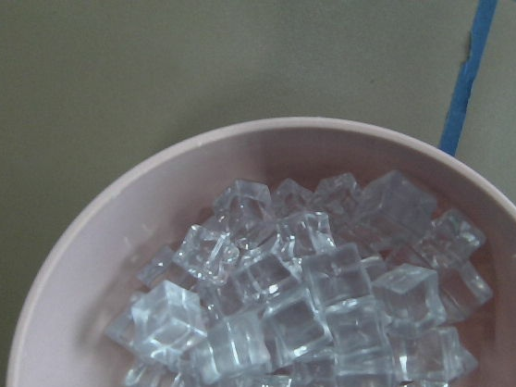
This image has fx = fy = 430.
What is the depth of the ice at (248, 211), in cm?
19.1
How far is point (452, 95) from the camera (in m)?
0.24
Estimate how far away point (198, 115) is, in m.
0.24
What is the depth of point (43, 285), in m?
0.14
